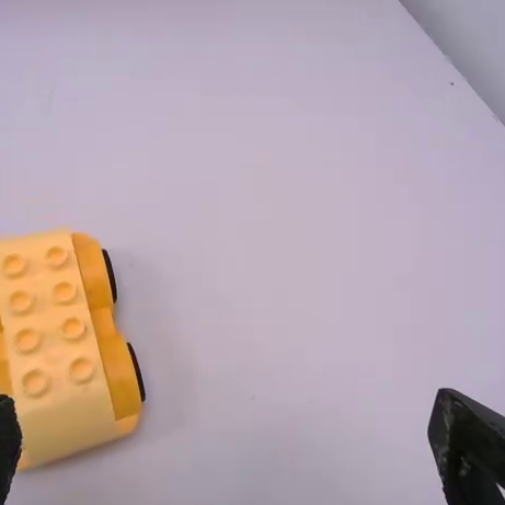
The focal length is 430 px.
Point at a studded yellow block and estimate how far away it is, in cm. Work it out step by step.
Location: (38, 290)
Opposite edges: (19, 238), (77, 451)
Size in pixels = sqrt((77 - 19)^2 + (451 - 238)^2) = 221 px
True size: about 8.6 cm
Distance = focal length * true size / size in pixels = 430 * 8.6 / 221 = 16.7 cm
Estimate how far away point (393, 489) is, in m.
0.198
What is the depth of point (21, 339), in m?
0.155
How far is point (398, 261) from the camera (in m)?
0.266
